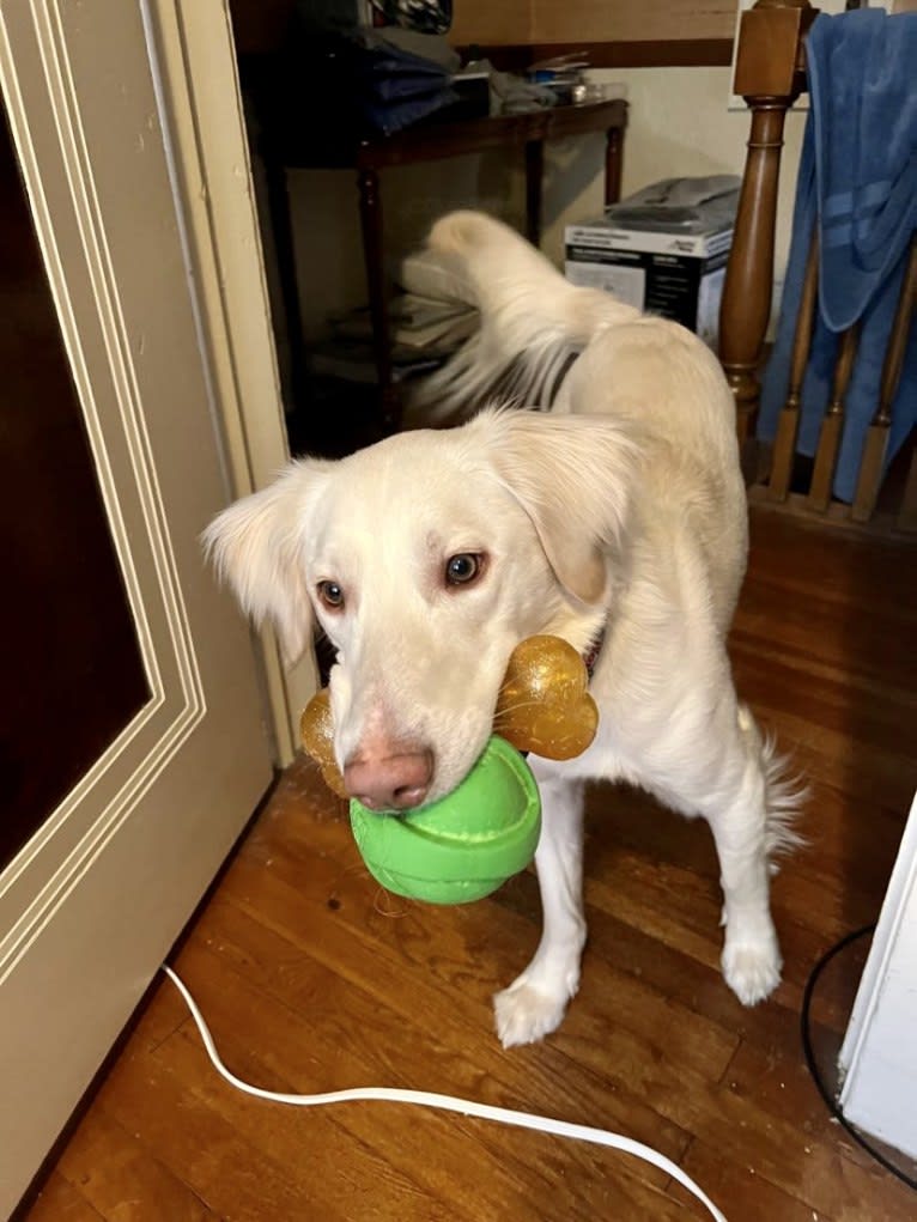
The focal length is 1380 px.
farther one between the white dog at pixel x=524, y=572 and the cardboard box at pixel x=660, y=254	the cardboard box
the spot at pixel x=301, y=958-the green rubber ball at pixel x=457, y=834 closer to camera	the green rubber ball at pixel x=457, y=834
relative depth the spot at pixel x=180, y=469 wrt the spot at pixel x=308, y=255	-1.07 metres
